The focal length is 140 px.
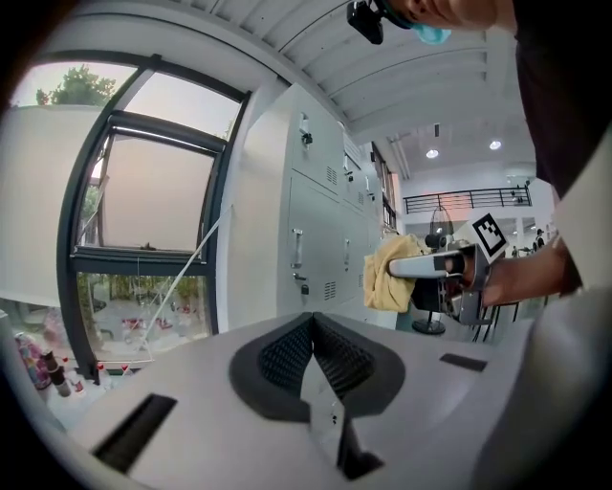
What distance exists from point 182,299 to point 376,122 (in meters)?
2.56

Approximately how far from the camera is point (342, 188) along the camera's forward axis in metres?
0.62

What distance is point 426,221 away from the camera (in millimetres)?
4399

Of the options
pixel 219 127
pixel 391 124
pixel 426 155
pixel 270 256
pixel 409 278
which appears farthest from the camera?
pixel 426 155

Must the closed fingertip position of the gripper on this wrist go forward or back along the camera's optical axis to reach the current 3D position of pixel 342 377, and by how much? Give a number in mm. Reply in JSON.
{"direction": "back", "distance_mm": 43}

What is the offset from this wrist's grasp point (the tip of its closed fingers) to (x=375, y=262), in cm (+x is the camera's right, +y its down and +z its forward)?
(9.4, -2.5, 9.8)

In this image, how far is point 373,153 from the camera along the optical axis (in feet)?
7.59

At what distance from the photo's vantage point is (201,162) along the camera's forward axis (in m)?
0.83

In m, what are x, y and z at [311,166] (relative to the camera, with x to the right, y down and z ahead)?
(0.010, -0.270, 0.462)

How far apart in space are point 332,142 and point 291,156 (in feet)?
1.03

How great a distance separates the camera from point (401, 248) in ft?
0.60

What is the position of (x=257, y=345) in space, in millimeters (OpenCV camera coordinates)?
(-25, 50, 61)

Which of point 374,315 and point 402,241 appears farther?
point 374,315

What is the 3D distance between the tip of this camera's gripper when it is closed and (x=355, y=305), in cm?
66.5

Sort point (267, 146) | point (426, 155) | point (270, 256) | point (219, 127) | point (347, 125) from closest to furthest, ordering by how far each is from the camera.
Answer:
point (270, 256) → point (267, 146) → point (219, 127) → point (347, 125) → point (426, 155)

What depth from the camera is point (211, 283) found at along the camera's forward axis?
0.79 meters

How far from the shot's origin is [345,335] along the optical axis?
72 millimetres

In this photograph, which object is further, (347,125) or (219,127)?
(347,125)

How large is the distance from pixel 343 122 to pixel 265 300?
1980 mm

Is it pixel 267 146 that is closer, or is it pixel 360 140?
pixel 267 146

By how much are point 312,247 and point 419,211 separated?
19.706 feet

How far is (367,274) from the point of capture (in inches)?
8.69

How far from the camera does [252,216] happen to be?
0.47 metres

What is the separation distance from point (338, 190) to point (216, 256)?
79.0cm

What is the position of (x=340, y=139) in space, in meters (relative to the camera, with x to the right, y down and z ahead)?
(0.167, -0.543, 0.642)

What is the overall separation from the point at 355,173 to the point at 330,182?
11.53 inches

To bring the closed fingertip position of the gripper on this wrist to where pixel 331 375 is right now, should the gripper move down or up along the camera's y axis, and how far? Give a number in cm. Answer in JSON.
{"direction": "down", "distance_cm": 3.7}
